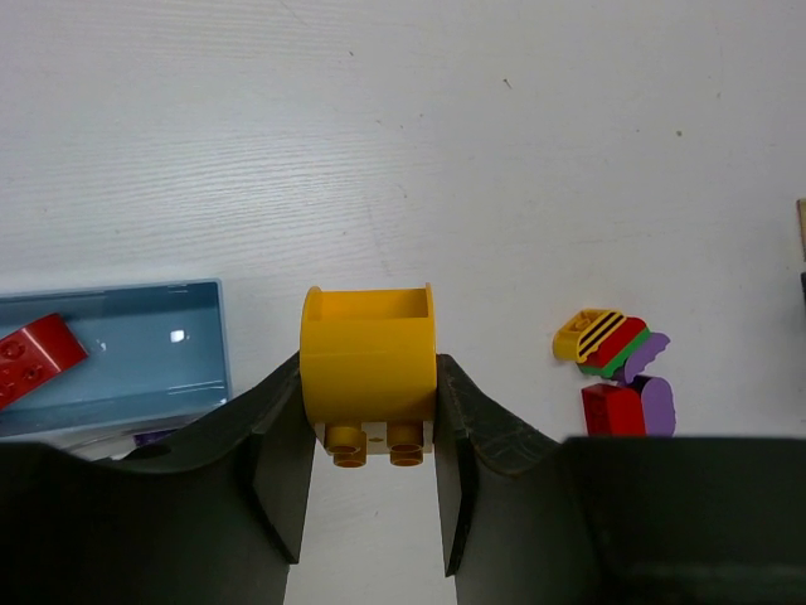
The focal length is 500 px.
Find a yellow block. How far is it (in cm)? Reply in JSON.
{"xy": [368, 343], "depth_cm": 11.6}
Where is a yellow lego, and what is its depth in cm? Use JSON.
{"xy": [588, 328], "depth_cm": 42.2}
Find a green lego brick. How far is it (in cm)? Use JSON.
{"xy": [608, 371], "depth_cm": 43.1}
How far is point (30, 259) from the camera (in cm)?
30.5
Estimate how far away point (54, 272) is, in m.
0.310
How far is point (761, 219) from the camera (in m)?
0.543
